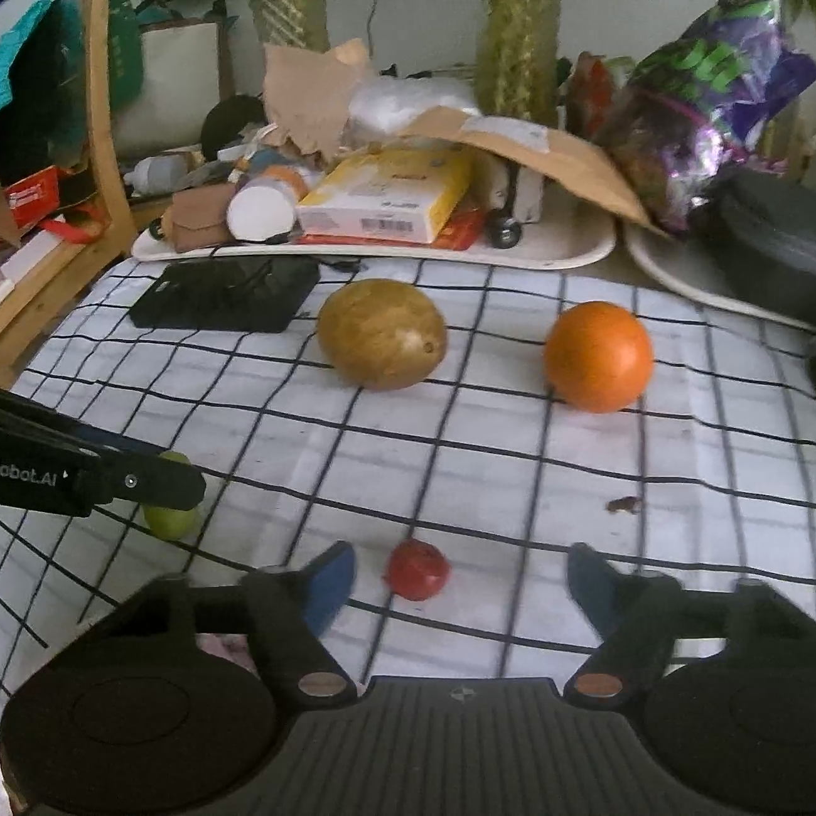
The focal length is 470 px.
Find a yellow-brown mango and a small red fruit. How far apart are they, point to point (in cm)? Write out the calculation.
Yellow-brown mango: pixel (381, 334), depth ≈ 20.1 cm
Small red fruit: pixel (418, 570), depth ≈ 16.3 cm
Difference across the image ≈ 9.4 cm
Depth difference = 20.1 − 16.3 = 3.8 cm
Distance = √(difference across the image² + depth difference²) = √(9.4² + 3.8²) = 10.1 cm
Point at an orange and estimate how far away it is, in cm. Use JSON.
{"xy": [598, 356], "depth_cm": 19.3}
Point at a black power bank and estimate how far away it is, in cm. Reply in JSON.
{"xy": [226, 295], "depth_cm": 28.2}
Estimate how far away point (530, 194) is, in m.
0.314
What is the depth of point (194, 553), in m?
0.181
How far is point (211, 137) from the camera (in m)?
0.615
